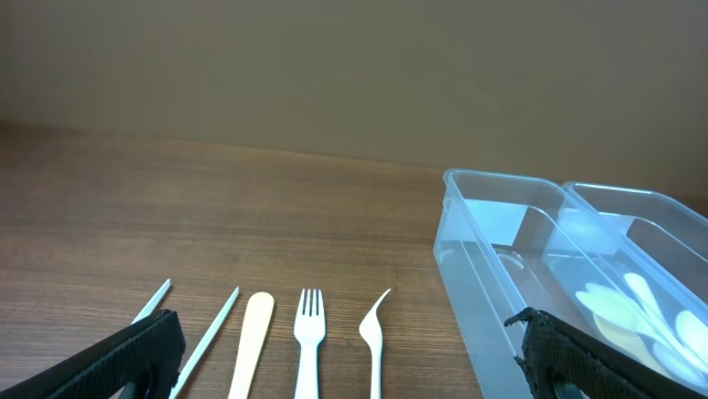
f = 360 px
left/right shift for the white fork @ (311, 308): 4 cm to the left.
the white fork @ (311, 308) depth: 32 cm.
